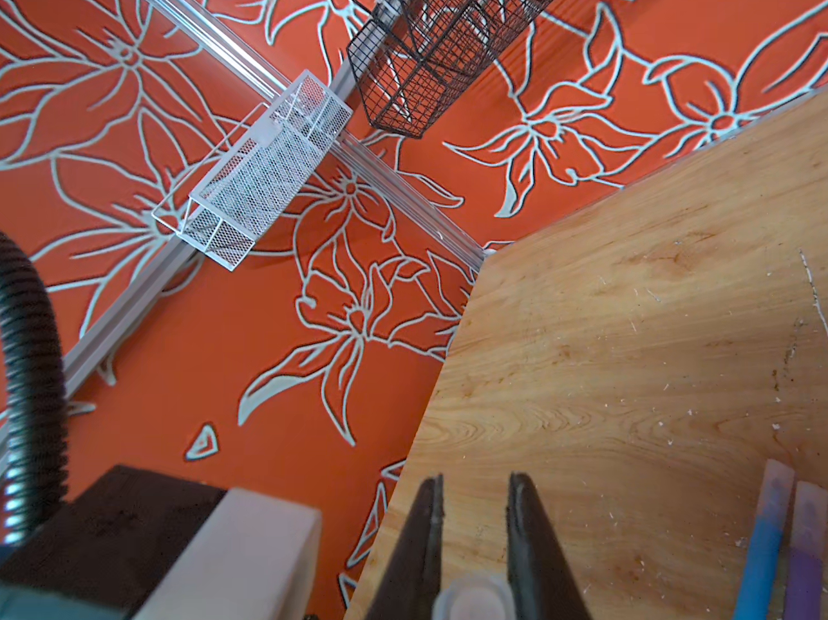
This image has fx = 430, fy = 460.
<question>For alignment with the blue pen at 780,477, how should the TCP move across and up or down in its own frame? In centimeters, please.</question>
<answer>19.5 cm to the right, 15.5 cm down</answer>
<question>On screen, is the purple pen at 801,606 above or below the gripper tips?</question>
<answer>Below</answer>
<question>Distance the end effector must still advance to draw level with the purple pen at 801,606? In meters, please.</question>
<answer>About 0.063 m</answer>
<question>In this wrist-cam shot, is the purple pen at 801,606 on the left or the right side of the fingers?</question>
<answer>Right</answer>
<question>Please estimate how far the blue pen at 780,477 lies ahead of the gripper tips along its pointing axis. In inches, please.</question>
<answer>About 4.7 in</answer>
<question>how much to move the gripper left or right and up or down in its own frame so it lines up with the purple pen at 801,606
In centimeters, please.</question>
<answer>17.6 cm to the right, 17.5 cm down</answer>
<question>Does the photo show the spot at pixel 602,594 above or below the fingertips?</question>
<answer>Below</answer>
